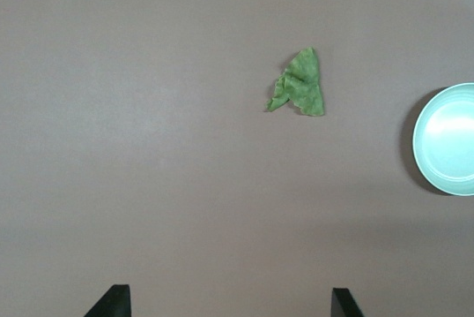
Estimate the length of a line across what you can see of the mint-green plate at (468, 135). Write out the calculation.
Real span ~ 19.7 cm
Opposite edges: (468, 83), (468, 194)
Span in the image = 194 - 83 = 111 px
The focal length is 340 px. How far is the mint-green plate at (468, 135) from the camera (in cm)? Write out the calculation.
Depth = focal length * real span / span in the image = 340 * 19.7 / 111 = 60.3 cm
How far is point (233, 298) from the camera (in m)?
0.647
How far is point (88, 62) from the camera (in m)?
0.603
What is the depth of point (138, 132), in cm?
61.6
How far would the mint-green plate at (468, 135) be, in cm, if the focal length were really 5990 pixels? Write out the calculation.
Depth = focal length * real span / span in the image = 5990 * 19.7 / 111 = 1063.1 cm
